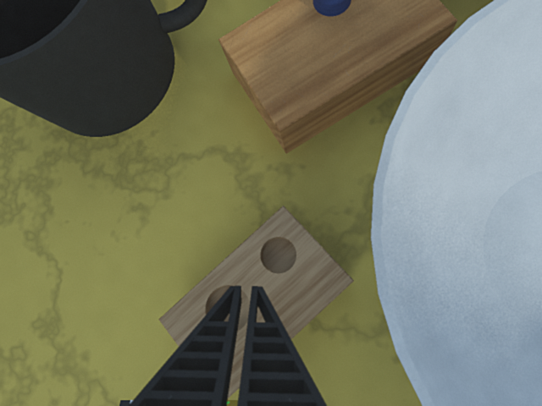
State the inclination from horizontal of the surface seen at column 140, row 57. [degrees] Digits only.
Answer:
87
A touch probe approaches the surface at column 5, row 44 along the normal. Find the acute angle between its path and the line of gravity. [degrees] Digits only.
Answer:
87
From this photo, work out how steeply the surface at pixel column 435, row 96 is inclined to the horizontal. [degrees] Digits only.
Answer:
66
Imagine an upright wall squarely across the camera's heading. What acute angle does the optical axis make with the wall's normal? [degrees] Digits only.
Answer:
75
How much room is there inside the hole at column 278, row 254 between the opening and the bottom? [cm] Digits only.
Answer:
0.8
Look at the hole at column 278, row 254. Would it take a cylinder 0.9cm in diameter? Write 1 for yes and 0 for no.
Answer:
1
